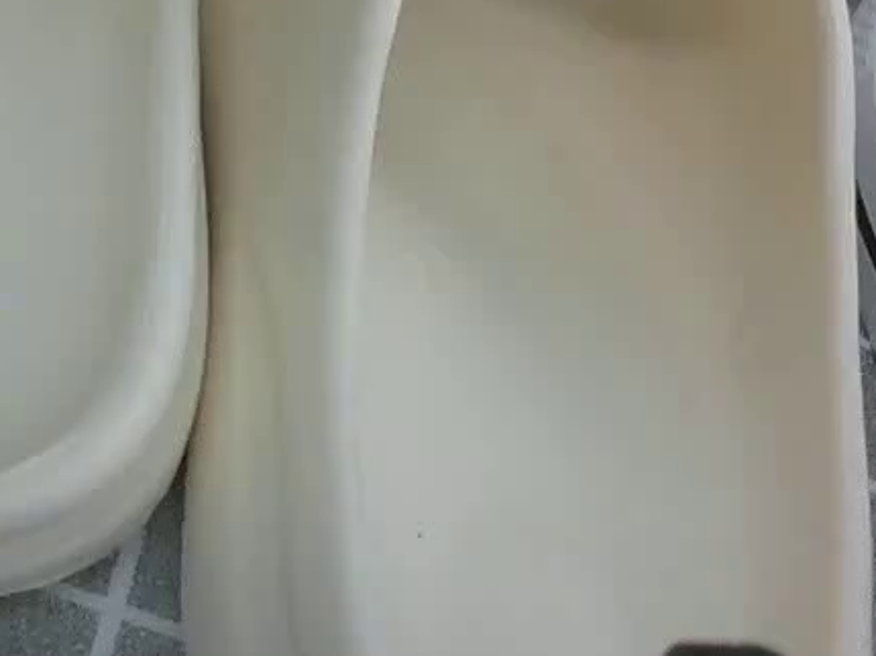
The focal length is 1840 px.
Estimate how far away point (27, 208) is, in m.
0.262
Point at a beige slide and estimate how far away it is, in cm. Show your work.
Location: (524, 475)
Edges: (210, 359), (856, 359)
Size in pixels = 856 - 210 = 646 px
True size ≈ 9.8 cm
Distance = focal length · true size / size in pixels = 1840 · 9.8 / 646 = 27.9 cm
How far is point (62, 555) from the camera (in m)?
0.233
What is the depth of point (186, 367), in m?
0.250
